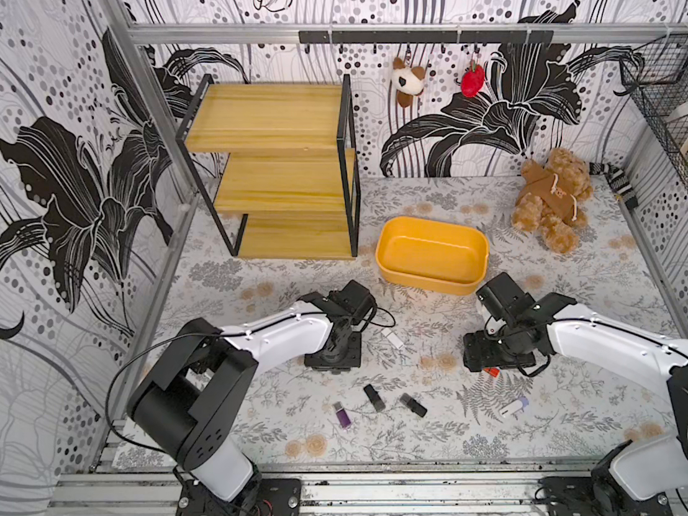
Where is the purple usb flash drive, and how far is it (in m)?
(343, 416), 0.845 m
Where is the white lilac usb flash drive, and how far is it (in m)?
(521, 403), 0.852 m
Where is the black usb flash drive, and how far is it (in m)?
(377, 401), 0.859 m
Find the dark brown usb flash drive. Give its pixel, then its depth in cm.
(420, 410), 85.0 cm
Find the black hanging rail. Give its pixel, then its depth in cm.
(306, 36), 92.3 cm
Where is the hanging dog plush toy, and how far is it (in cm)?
(408, 80), 95.9 cm
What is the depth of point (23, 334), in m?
0.71
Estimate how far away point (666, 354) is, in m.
0.49
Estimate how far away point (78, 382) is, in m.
0.83
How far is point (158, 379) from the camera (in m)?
0.47
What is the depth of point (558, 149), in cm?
120.0
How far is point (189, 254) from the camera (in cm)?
108.8
